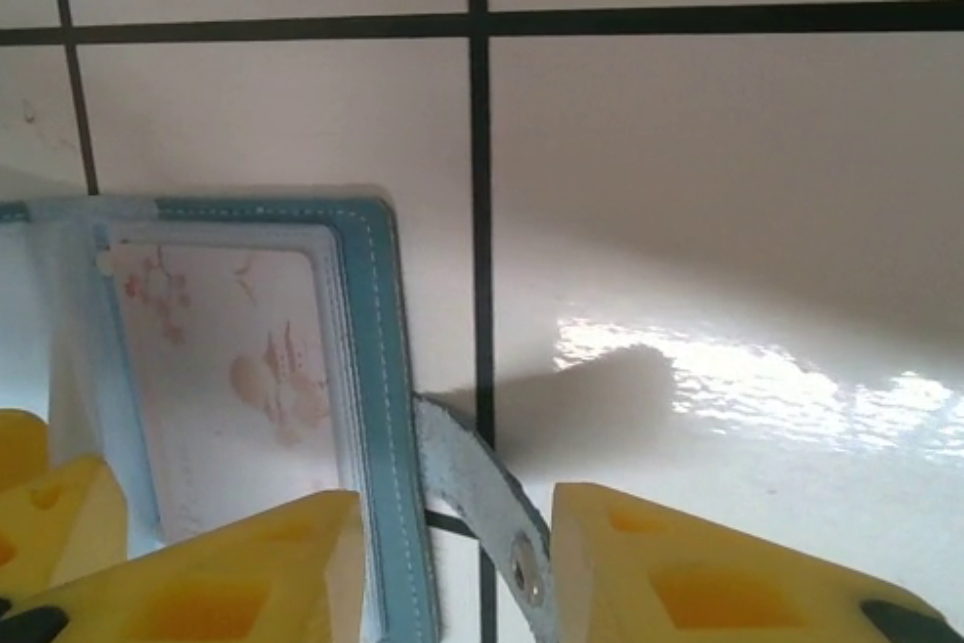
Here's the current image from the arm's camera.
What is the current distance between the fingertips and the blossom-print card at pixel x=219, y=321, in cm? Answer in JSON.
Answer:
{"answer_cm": 8.9}
